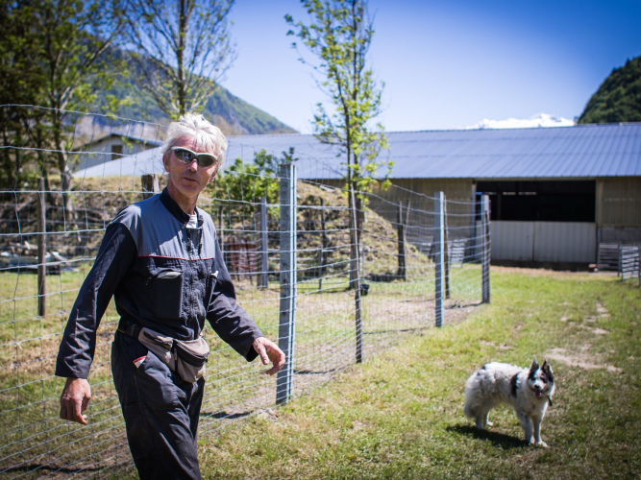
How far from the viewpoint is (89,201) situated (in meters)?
19.8

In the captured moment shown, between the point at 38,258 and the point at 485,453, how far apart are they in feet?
20.4

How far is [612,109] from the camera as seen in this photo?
39061 millimetres

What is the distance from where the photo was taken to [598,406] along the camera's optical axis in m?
4.78

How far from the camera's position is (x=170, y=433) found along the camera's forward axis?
78.6 inches

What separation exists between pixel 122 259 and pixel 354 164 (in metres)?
8.43

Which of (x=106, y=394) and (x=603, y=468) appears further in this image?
(x=106, y=394)

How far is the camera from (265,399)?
444 cm

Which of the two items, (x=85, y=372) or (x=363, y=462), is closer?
(x=85, y=372)

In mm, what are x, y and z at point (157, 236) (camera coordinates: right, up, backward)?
(-688, 14, -2083)

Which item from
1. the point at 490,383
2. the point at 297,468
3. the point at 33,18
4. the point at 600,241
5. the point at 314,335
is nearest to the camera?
the point at 297,468

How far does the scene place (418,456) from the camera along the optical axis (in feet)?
11.9

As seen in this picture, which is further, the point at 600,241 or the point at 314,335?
the point at 600,241

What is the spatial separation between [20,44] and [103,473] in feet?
48.8

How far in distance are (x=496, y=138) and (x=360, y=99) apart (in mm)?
17513

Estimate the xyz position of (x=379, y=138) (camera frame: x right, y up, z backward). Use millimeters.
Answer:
(1335, 2315, -11335)

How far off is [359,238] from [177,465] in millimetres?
8059

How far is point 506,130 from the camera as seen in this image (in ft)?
88.5

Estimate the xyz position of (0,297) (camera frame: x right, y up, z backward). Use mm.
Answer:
(-6381, -1139, -9822)

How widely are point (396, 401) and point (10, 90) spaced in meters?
16.7

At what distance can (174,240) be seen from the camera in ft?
7.03

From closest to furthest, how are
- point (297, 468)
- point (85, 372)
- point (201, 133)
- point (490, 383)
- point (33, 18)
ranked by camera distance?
point (85, 372)
point (201, 133)
point (297, 468)
point (490, 383)
point (33, 18)

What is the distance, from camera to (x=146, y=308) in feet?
6.73
